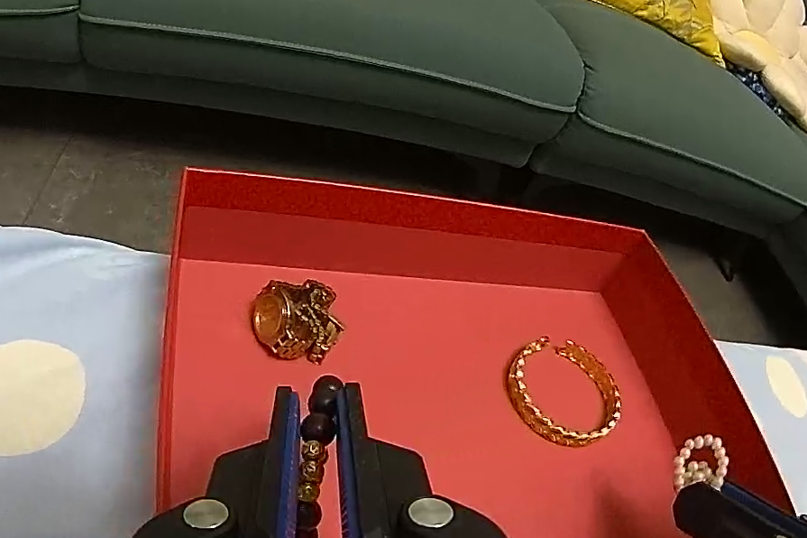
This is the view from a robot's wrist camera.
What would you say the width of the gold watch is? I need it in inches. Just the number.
1.4
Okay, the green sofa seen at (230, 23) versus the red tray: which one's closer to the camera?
red tray
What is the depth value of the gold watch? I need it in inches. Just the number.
8.6
